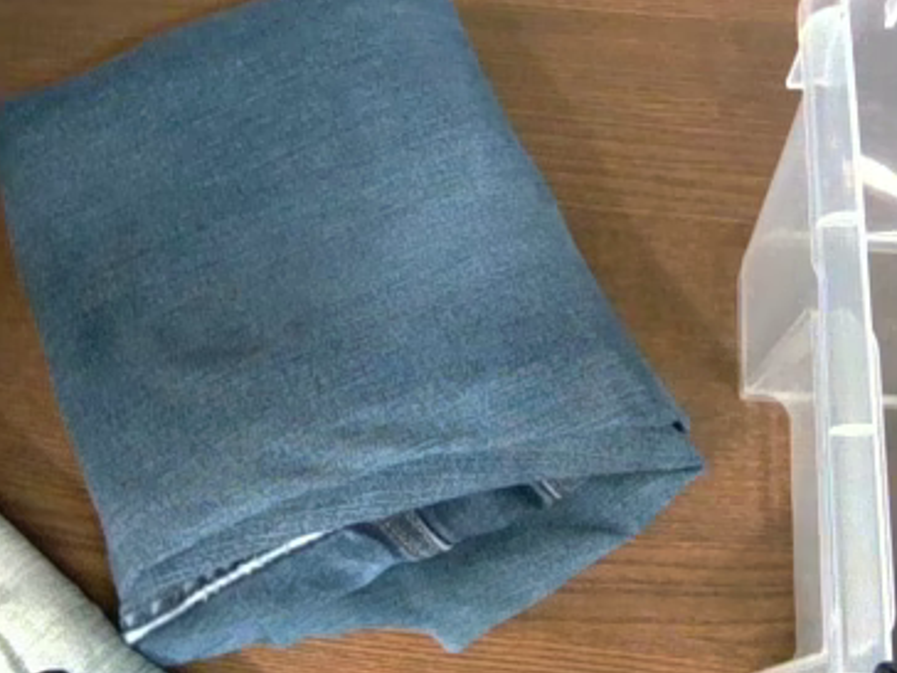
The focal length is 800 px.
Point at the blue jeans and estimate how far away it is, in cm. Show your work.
Location: (375, 425)
Edge pixels: (69, 428), (572, 247)
Apparent size = sqrt((572 - 69)**2 + (428 - 247)**2) = 535 px
True size ~ 18.3 cm
Depth = focal length * true size / apparent size = 800 * 18.3 / 535 = 27.4 cm
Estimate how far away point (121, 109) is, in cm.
29.6
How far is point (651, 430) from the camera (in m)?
0.265
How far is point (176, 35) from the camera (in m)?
0.307
